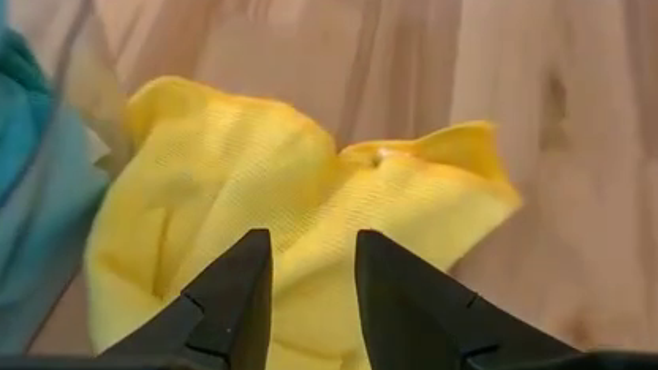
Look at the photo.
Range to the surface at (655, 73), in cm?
28.6 centimeters from the camera.
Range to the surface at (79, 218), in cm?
20.9 centimeters from the camera.
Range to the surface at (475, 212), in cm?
21.1 centimeters from the camera.
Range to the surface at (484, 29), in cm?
29.2 centimeters from the camera.
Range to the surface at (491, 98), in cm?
27.3 centimeters from the camera.
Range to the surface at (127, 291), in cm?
17.0 centimeters from the camera.
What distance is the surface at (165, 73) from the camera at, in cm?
The camera is 26.5 centimeters from the surface at (165, 73).
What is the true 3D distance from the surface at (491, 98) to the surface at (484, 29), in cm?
~4.7 centimeters
